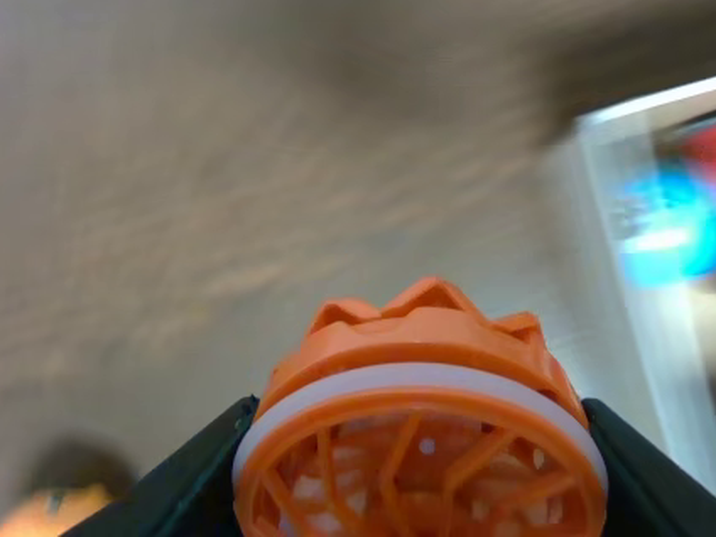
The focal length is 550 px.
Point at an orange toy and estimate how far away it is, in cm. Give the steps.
Pixel: (417, 436)
Edge pixels: (259, 407), (581, 407)
Size in the image = 581 − 259 = 322 px
Real size ≈ 4.4 cm
Distance from the camera = focal length × real size ÷ size in the image = 550 × 4.4 ÷ 322 = 7.5 cm
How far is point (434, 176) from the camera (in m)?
0.296
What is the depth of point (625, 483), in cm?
6.8
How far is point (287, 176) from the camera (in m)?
0.298
